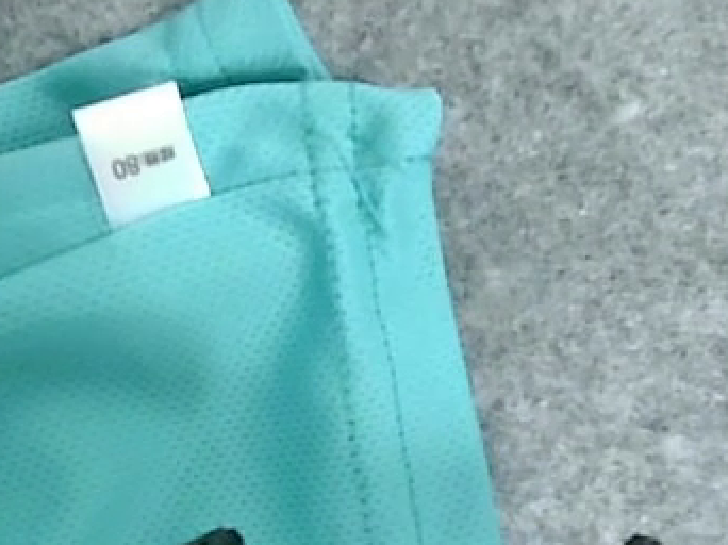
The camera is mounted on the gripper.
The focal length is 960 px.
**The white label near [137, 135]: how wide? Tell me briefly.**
The breadth of the white label near [137, 135] is about 1.7 cm.

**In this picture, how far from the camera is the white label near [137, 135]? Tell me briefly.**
Seen from the camera, the white label near [137, 135] lies at a depth of 15.5 cm.

